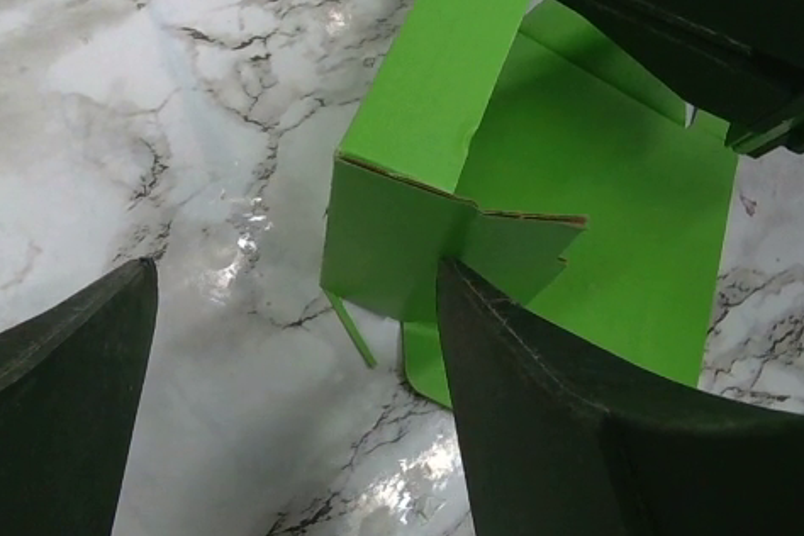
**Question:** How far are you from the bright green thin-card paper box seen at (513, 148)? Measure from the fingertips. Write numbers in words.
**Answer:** one hundred thirteen millimetres

